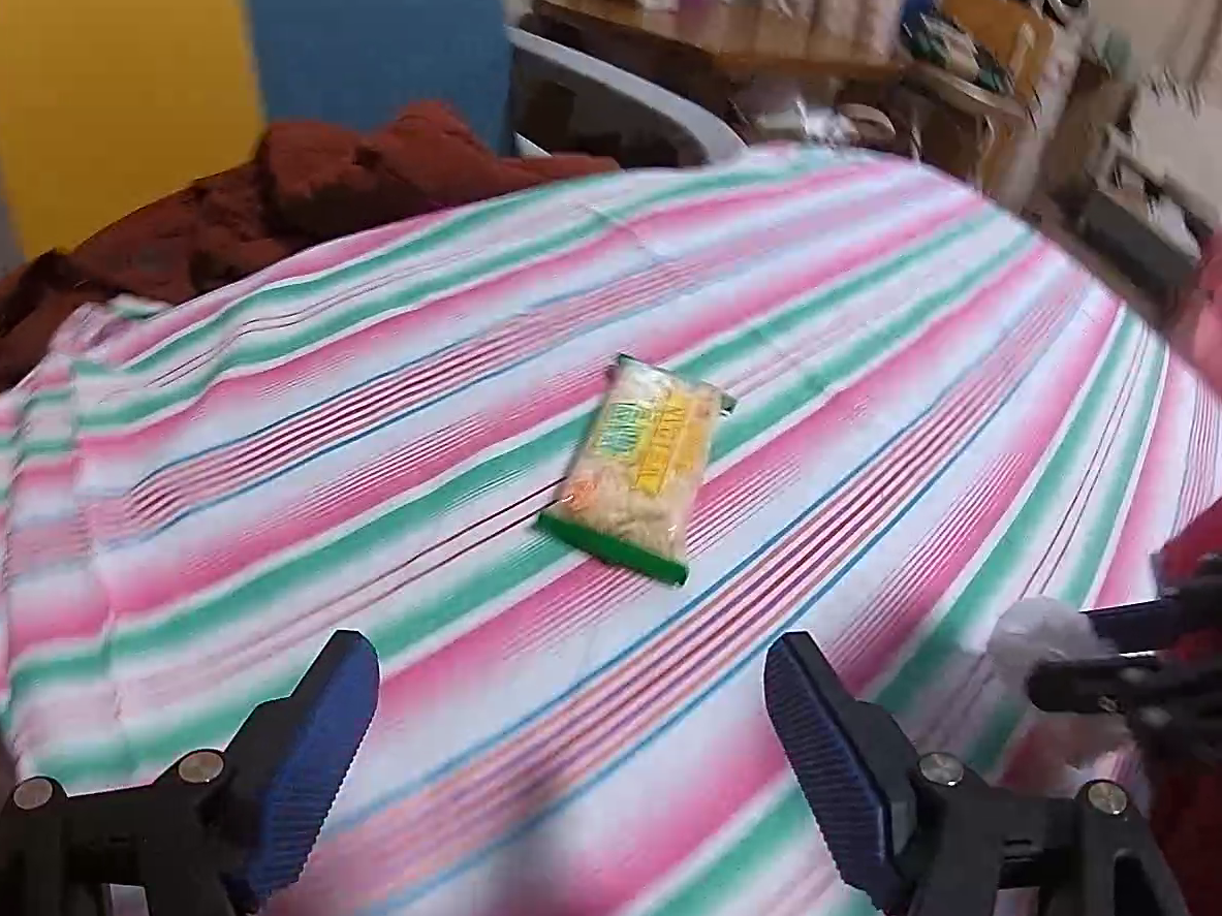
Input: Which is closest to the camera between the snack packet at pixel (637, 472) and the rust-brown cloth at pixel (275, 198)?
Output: The snack packet.
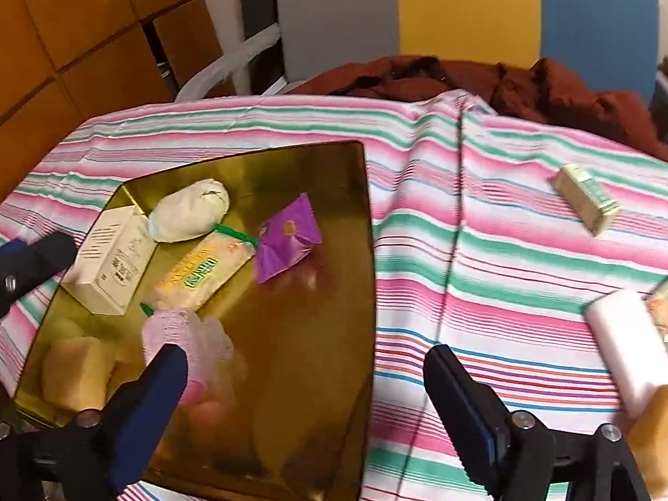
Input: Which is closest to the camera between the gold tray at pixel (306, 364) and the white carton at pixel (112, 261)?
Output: The gold tray.
